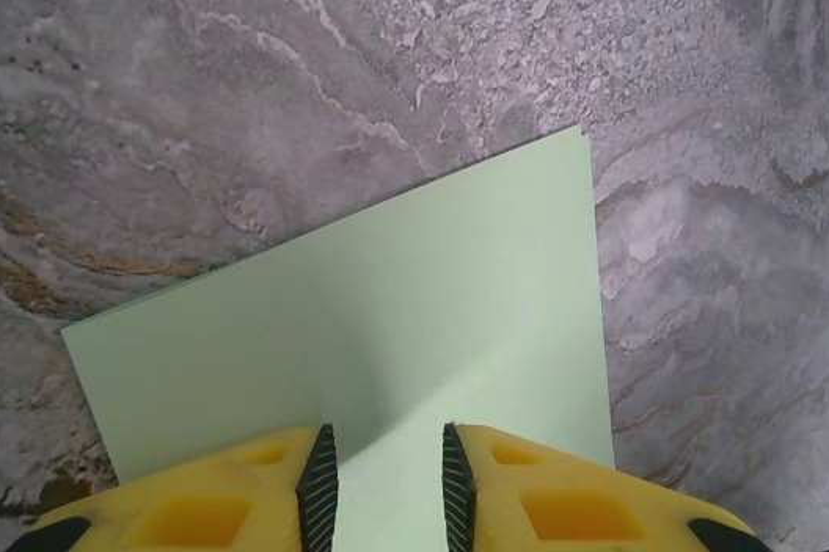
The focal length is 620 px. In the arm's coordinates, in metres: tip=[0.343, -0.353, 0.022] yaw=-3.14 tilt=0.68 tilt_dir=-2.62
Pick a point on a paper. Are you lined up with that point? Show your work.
Paper: pixel (441, 305)
Where the gripper would land if lowered straight down: (359, 439)
Offset right in the image ≈ 0.016 m
Offset up in the image ≈ 0.020 m
Image right, in the arm's axes = (cos(yaw), sin(yaw)) = (cos(-3.14), sin(-3.14)) = (-1.000, -0.002)
Image up, in the arm's axes = (-sin(yaw), cos(yaw)) = (0.002, -1.000)
Move = offset right · image right + offset up · image up = 0.016 · (-1.000, -0.002) + 0.020 · (0.002, -1.000) = (-0.016, -0.020) m
New position = tip + move = (0.343, -0.353) + (-0.016, -0.020) = (0.327, -0.373) m
Distance to move = √((-0.016)² + (-0.020)²) = 0.026 m
Lined up (within 0.02 m)? 0.026 ≥ 0.02, so no
